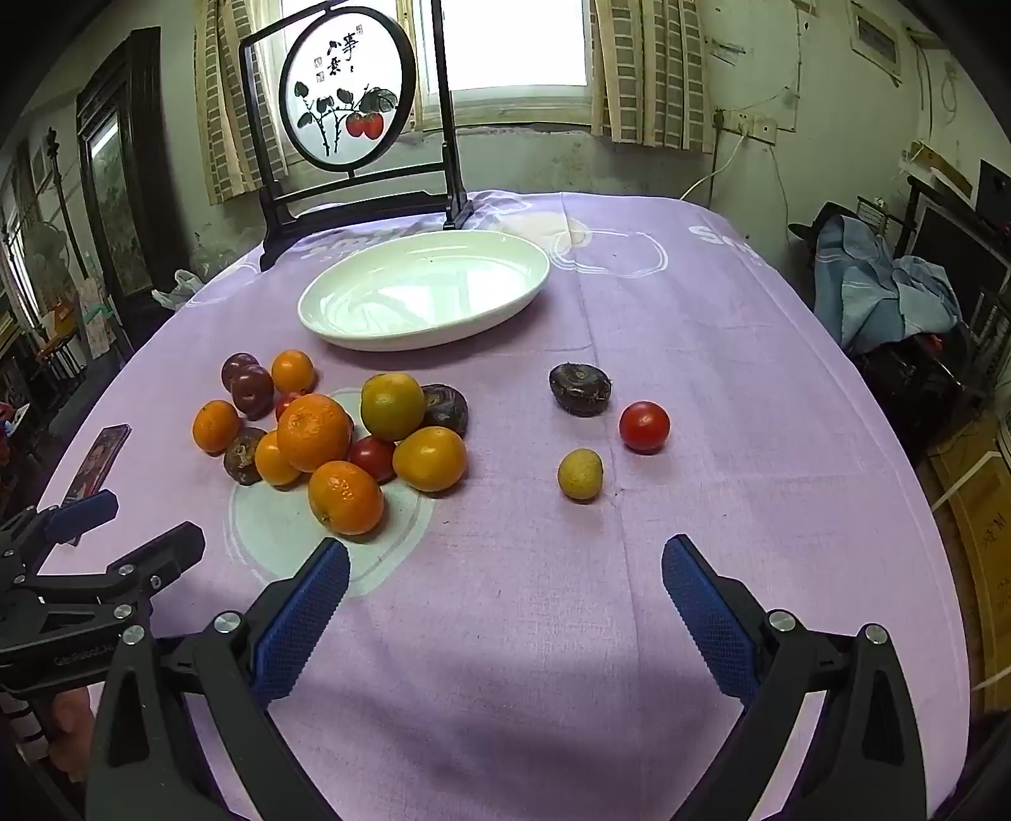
- Suppose the left side of the image were blacked out. Would the black-framed round painted screen be hidden?
A: yes B: no
- A
- If the black-framed round painted screen and the small yellow fruit near (x=580, y=474) swapped places, on which side of the small yellow fruit near (x=580, y=474) would the black-framed round painted screen then be in the image, left or right?
A: right B: left
- A
- If you convert top-origin pixel y to y-up coordinates using y' = height - y, which has the larger y', the red tomato near (x=643, y=427) or the black-framed round painted screen?
A: the black-framed round painted screen B: the red tomato
- A
- If y counts upward from the bottom of the image, does min(y of the small yellow fruit near (x=580, y=474), y of the black-framed round painted screen) equal the y of the small yellow fruit near (x=580, y=474)?
A: yes B: no
- A
- If the column index for the small yellow fruit near (x=580, y=474) were accidentally copied from the biggest orange near (x=313, y=431), would it be too small or too large, with columns numbered left to right?
A: too small B: too large
- A
